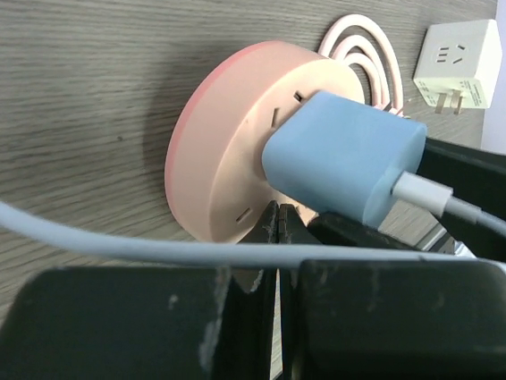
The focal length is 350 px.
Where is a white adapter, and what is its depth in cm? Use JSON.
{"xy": [458, 69], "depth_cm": 30.4}
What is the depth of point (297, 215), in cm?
13.0
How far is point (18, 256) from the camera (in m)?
0.114
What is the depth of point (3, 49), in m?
0.103
